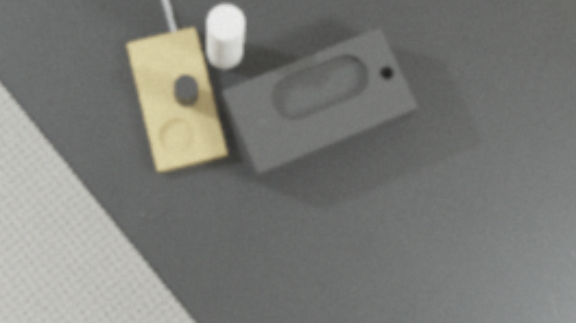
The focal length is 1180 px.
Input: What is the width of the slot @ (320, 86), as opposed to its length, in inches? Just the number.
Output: 1.4
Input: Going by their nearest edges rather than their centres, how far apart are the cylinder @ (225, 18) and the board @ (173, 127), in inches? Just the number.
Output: 0.2
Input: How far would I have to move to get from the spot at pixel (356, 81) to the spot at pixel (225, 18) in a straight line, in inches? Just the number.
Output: 4.8
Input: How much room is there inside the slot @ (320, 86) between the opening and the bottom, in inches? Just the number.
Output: 0.3
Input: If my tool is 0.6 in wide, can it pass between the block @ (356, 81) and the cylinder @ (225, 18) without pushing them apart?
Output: yes
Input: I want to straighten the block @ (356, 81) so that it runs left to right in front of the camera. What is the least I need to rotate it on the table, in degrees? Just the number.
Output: 23
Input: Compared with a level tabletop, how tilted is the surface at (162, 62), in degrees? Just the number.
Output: 0
